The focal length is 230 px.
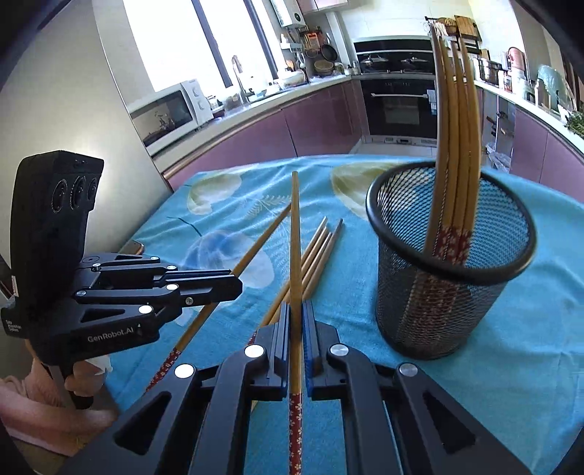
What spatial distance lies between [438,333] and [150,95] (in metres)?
1.025

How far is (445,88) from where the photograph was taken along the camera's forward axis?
0.081 meters

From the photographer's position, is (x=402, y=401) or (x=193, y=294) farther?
(x=193, y=294)

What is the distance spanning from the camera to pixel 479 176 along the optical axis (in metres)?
0.084

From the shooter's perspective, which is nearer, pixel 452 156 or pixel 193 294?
pixel 452 156

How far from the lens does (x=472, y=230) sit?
0.306ft

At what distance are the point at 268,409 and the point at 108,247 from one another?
492 mm

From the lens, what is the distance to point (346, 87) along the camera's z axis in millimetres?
1685

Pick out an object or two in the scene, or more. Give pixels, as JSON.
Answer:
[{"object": "black mesh cup", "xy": [453, 278]}]

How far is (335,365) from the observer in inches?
2.92

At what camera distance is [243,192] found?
0.348 metres

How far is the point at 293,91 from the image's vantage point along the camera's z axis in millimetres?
1018

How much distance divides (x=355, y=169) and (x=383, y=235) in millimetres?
236

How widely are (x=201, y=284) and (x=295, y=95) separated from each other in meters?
1.277

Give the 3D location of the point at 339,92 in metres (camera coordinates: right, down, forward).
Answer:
(0.397, -1.387, 1.558)

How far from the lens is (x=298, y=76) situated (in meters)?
1.597

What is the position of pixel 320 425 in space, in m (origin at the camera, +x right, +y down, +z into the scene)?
(0.017, 0.108, 0.110)

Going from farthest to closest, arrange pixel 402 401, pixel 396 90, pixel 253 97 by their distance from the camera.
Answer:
1. pixel 396 90
2. pixel 253 97
3. pixel 402 401
